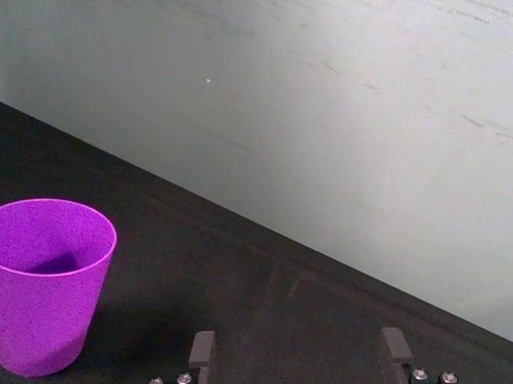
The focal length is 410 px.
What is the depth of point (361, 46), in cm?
61.8
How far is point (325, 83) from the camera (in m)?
0.66
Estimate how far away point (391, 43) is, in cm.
60.4
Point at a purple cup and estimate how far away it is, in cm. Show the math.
Location: (45, 249)
Edges: (36, 199), (70, 363)
Apparent span = sqrt((70 - 36)^2 + (363 - 199)^2) = 167 px
Actual span ≈ 9.6 cm
Distance = focal length * actual span / apparent span = 410 * 9.6 / 167 = 23.6 cm
